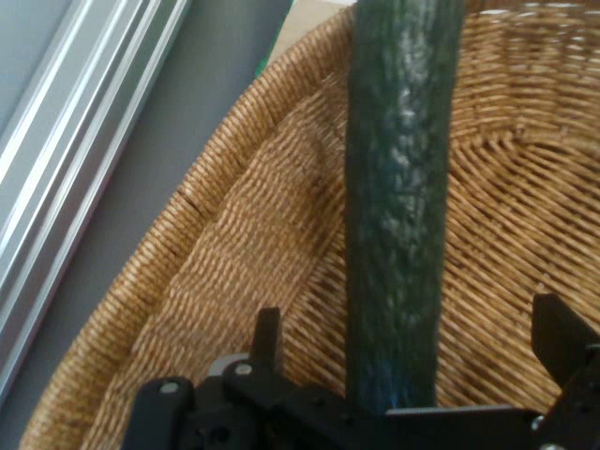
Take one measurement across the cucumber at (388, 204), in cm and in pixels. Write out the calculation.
Actual span ≈ 3.5 cm
Edge pixels: (346, 201), (445, 208)
Span in the image = √((445 − 346)² + (208 − 201)²) = 99 px
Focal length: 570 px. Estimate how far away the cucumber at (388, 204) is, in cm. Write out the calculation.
Distance from the camera = focal length × actual span ÷ span in the image = 570 × 3.5 ÷ 99 = 20.2 cm
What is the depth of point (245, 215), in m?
0.24
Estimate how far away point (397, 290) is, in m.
0.19
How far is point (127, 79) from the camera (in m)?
0.37
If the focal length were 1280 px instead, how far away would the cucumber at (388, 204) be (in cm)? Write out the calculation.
Distance from the camera = focal length × actual span ÷ span in the image = 1280 × 3.5 ÷ 99 = 45.3 cm
